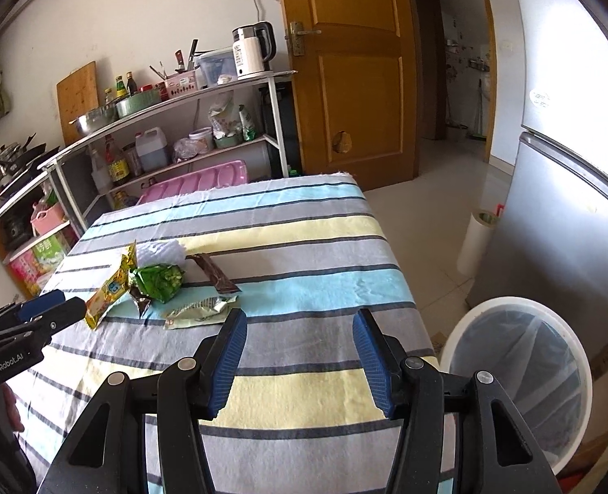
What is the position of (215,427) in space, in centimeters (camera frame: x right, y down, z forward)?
(-6.3, 13.0, 13.9)

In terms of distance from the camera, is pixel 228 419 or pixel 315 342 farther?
pixel 315 342

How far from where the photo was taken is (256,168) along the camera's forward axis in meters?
1.379

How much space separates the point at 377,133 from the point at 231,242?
1249mm

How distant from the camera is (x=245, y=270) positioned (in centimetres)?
27.1

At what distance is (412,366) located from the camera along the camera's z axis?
73 millimetres

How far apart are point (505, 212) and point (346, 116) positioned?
3.041 feet

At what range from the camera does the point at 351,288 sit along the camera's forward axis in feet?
0.768

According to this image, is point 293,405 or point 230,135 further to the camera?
point 230,135

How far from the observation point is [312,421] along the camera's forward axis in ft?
0.464

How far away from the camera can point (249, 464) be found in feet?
0.383

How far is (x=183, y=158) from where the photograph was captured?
44.60 inches

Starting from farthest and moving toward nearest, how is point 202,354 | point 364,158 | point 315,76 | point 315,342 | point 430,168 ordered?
point 430,168, point 364,158, point 315,76, point 315,342, point 202,354

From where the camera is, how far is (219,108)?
3.243ft

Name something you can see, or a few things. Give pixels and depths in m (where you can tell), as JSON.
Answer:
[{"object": "pale green wrapper", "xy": [202, 311], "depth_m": 0.214}, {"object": "grey fridge", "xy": [565, 223]}, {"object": "white roll", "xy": [473, 244], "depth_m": 0.774}, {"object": "white bin", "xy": [463, 333], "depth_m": 0.221}]

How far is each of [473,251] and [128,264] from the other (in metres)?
0.997

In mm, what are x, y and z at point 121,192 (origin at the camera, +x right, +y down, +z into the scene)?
(-1021, -315, 1118)

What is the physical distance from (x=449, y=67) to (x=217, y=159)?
9.388 ft
